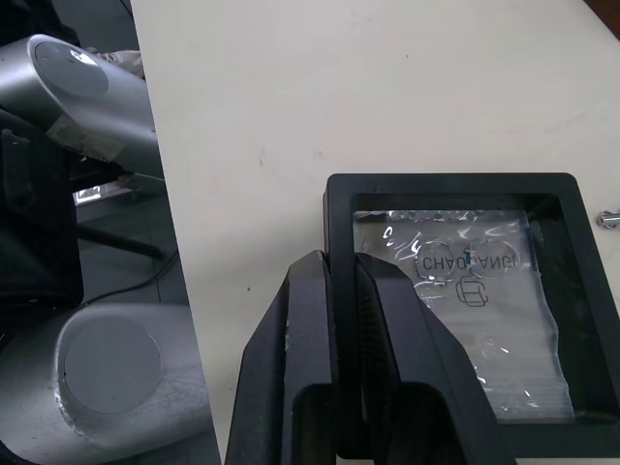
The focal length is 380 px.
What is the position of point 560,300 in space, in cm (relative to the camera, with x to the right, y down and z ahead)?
(6.5, 1.8, 9.7)

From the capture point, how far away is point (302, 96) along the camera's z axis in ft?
0.46

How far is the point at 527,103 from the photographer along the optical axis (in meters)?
0.14

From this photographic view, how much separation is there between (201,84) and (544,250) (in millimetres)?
129

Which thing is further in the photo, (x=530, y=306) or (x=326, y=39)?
(x=326, y=39)

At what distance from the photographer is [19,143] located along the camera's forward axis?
22.6cm

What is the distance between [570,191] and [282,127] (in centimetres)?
9.1

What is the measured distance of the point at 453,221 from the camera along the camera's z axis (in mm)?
109

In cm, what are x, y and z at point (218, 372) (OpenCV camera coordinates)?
(-2.5, 3.8, 10.2)

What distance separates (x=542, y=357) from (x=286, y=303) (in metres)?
0.07

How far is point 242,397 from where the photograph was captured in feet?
0.20

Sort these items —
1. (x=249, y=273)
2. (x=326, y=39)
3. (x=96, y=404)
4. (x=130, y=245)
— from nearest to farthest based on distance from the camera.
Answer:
(x=249, y=273) < (x=326, y=39) < (x=96, y=404) < (x=130, y=245)

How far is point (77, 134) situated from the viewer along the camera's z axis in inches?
12.00

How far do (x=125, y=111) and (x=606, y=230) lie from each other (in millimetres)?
347

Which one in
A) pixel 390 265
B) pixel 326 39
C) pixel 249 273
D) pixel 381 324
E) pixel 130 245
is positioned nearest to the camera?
pixel 381 324

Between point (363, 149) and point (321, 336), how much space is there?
0.264 ft

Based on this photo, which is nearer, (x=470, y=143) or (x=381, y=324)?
(x=381, y=324)

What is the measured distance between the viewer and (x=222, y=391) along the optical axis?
100mm

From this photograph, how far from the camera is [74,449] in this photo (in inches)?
8.15

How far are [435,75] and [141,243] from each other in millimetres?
834

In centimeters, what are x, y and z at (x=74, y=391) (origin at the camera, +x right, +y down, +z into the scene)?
(-12.7, 8.6, 20.3)

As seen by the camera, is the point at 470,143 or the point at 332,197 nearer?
the point at 332,197

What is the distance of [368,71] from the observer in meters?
0.14
